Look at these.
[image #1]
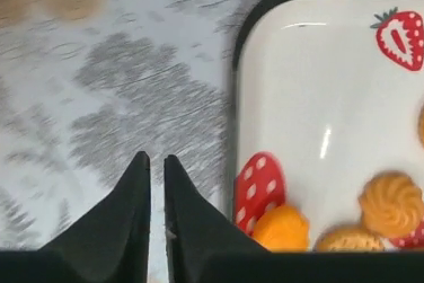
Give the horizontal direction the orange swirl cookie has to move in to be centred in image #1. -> Left.
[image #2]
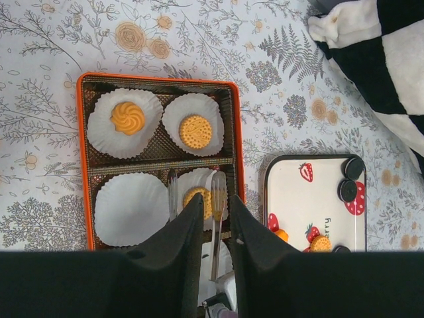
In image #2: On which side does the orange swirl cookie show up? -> Left.
